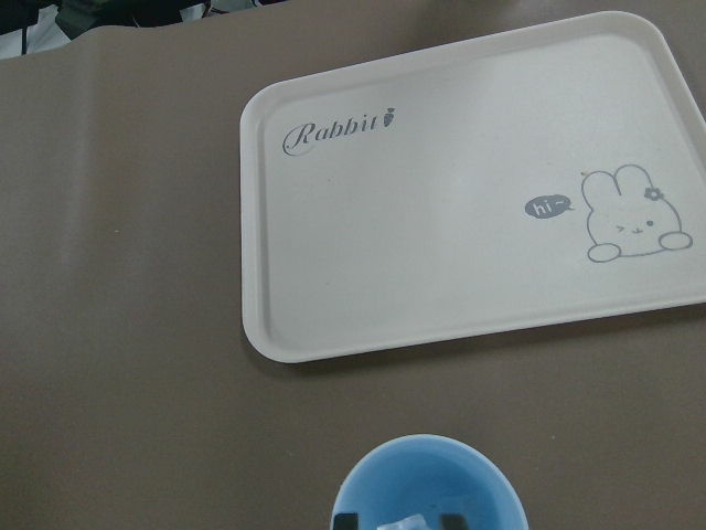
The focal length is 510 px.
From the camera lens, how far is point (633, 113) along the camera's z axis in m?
0.343

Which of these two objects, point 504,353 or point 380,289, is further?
point 380,289

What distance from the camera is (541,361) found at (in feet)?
0.963

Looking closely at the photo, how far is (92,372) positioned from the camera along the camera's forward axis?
1.129 ft

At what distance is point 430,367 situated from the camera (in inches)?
11.96

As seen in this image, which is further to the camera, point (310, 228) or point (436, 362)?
point (310, 228)

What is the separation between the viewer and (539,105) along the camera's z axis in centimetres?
35.9

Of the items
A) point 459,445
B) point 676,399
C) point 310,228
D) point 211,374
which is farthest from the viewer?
point 310,228

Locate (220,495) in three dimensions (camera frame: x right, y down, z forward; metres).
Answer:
(-0.078, 0.136, 0.298)

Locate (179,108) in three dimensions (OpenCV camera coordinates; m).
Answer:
(-0.145, -0.128, 0.422)

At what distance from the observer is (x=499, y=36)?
15.06 inches

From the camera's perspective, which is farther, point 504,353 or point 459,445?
point 504,353

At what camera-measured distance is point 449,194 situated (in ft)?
1.131

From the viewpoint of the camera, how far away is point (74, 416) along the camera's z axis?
33.4 cm

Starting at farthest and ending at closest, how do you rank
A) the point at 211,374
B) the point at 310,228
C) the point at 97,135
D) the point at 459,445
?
1. the point at 97,135
2. the point at 310,228
3. the point at 211,374
4. the point at 459,445

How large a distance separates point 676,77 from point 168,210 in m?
0.370

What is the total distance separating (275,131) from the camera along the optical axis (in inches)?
15.47

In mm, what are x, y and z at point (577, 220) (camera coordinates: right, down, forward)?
(140, -27, 321)

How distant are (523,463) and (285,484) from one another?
0.134 m

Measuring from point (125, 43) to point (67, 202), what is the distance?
0.165 meters

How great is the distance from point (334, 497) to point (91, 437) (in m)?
0.164

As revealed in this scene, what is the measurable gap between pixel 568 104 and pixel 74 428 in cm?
39.7

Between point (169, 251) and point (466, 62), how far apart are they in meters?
0.261
